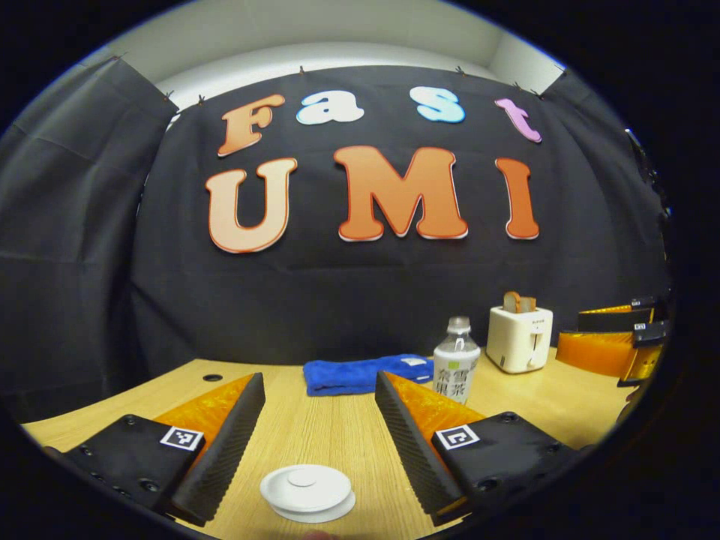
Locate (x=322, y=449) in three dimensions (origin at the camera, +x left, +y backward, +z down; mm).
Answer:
(38, -262, 307)

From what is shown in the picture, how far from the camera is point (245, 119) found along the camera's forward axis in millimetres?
674

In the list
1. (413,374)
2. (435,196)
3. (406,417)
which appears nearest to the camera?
(406,417)

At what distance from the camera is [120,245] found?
486 mm

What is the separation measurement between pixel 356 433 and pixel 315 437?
6.9 cm

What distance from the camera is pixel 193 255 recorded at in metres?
0.637

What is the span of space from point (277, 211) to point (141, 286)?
1.982 feet

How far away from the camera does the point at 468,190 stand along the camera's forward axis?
0.631 m

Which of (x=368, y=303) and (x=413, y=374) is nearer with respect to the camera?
(x=413, y=374)

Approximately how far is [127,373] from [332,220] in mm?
874

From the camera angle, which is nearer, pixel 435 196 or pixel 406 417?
pixel 406 417

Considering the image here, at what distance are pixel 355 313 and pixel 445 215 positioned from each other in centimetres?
39.2

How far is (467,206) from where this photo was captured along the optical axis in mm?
625

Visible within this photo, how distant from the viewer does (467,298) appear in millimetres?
612

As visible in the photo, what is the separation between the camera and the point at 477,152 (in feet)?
2.102

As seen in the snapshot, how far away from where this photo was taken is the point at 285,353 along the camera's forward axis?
0.635 metres

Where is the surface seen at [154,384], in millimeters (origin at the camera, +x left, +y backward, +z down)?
(493, -363, 333)

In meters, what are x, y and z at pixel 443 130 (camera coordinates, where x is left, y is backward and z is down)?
(-0.315, -0.660, -0.536)

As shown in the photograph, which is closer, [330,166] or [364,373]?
[364,373]

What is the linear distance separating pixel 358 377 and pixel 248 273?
44.3cm

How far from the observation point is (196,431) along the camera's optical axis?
56 millimetres

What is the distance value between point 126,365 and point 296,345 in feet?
1.961

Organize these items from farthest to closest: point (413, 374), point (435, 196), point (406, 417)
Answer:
point (435, 196) > point (413, 374) > point (406, 417)
